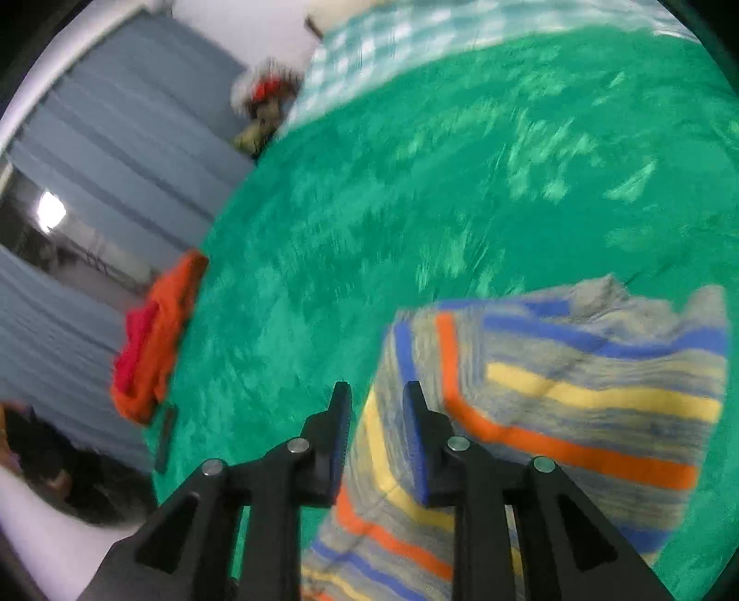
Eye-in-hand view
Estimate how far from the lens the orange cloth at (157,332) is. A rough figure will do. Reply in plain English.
From the lens, the orange cloth at (157,332) is about 0.59 meters away.
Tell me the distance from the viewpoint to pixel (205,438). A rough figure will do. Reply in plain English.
As far as I can tell, pixel (205,438) is 0.31 meters from the camera.
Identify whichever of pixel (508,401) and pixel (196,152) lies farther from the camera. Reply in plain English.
Depth comparison of pixel (508,401) and pixel (196,152): the farther is pixel (196,152).
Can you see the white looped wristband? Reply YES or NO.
NO
